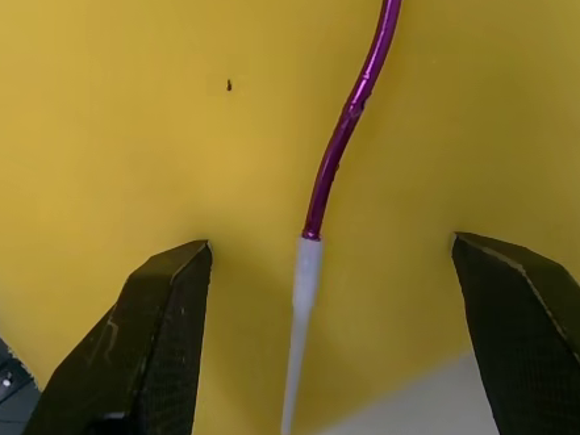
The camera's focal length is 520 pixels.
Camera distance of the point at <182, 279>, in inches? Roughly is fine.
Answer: 3 inches
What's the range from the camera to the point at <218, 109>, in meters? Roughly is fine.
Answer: 0.09 meters
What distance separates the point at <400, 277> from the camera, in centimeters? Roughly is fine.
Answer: 10 centimeters
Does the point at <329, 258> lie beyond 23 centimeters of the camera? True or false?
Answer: False
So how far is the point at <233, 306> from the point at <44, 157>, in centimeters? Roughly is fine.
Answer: 5 centimeters
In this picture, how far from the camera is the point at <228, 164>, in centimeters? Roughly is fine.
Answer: 10 centimeters
